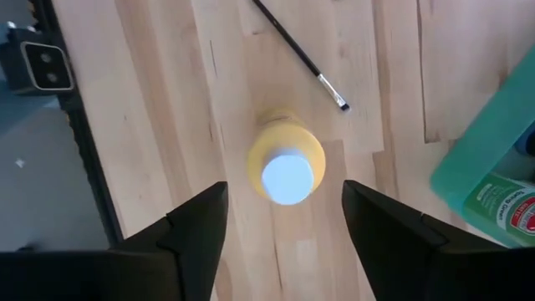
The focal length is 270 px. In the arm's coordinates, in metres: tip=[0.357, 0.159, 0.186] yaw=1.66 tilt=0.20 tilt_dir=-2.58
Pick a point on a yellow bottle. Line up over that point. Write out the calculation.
Yellow bottle: pixel (287, 170)
Spot straight below the gripper: (293, 175)
Error right in the picture ~ -0.003 m
Error up in the picture ~ 0.002 m
Picture right, in the arm's axes = (cos(yaw), sin(yaw)) = (cos(1.66), sin(1.66)) = (-0.089, 0.996)
Picture up, in the arm's axes = (-sin(yaw), cos(yaw)) = (-0.996, -0.089)
Move = error right * picture right + error up * picture up = -0.003 * (-0.089, 0.996) + 0.002 * (-0.996, -0.089) = (-0.002, -0.003) m
Target = tip + move = (0.357, 0.159) + (-0.002, -0.003) = (0.355, 0.156) m
Distance to move = sqrt((-0.002)**2 + (-0.003)**2) = 0.004 m
Lined up to begin with (within 0.02 m)? 0.004 < 0.02, so yes
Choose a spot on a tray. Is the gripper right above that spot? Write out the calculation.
Tray: pixel (479, 152)
Spot straight below the gripper: (293, 175)
Error right in the picture ~ 0.176 m
Error up in the picture ~ -0.012 m (as if seen from straight overhead; perspective puts the point's pixel above the landing spot)
Picture right, in the arm's axes = (cos(yaw), sin(yaw)) = (cos(1.66), sin(1.66)) = (-0.089, 0.996)
Picture up, in the arm's axes = (-sin(yaw), cos(yaw)) = (-0.996, -0.089)
Move = error right * picture right + error up * picture up = 0.176 * (-0.089, 0.996) + (-0.012) * (-0.996, -0.089) = (-0.004, 0.176) m
Target = tip + move = (0.357, 0.159) + (-0.004, 0.176) = (0.353, 0.335) m
Distance to move = sqrt((-0.004)**2 + 0.176**2) = 0.176 m
Lined up (within 0.02 m)? 0.176 >= 0.02, so no
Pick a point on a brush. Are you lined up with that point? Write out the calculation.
Brush: pixel (301, 53)
Spot straight below the gripper: (293, 175)
Error right in the picture ~ 0.007 m
Error up in the picture ~ 0.082 m
Picture right, in the arm's axes = (cos(yaw), sin(yaw)) = (cos(1.66), sin(1.66)) = (-0.089, 0.996)
Picture up, in the arm's axes = (-sin(yaw), cos(yaw)) = (-0.996, -0.089)
Move = error right * picture right + error up * picture up = 0.007 * (-0.089, 0.996) + 0.082 * (-0.996, -0.089) = (-0.082, 0.000) m
Target = tip + move = (0.357, 0.159) + (-0.082, 0.000) = (0.275, 0.159) m
Distance to move = sqrt((-0.082)**2 + 0.000**2) = 0.082 m
Lined up (within 0.02 m)? 0.082 >= 0.02, so no
